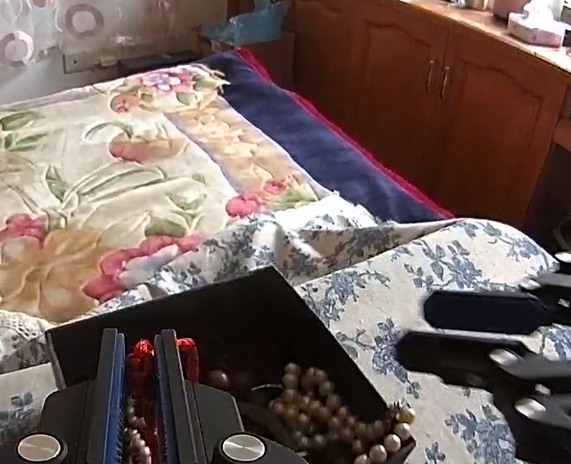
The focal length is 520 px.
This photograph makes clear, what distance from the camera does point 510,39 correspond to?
1260mm

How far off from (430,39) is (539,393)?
145.7 centimetres

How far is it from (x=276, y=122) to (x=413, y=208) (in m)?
0.408

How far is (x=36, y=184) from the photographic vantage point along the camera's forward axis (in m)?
0.902

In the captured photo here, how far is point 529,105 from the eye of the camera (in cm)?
124.1

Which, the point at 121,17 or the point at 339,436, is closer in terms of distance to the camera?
the point at 339,436

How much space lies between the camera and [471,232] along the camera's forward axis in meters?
0.441

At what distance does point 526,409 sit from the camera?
143mm

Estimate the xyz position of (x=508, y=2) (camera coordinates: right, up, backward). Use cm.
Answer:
(71.7, 65.9, -137.8)

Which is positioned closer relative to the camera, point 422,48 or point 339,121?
point 422,48

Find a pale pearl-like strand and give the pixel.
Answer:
(319, 404)

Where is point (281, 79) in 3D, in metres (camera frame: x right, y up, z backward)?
(0.000, 0.557, -1.887)

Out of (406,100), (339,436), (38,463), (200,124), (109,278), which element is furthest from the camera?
(406,100)

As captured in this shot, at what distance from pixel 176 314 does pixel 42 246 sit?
58.5 centimetres

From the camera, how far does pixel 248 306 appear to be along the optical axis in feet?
0.926

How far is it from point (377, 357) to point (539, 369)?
0.547 ft

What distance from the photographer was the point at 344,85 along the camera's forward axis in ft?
5.793

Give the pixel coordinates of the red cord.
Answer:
(137, 358)

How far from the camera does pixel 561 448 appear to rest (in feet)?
0.415
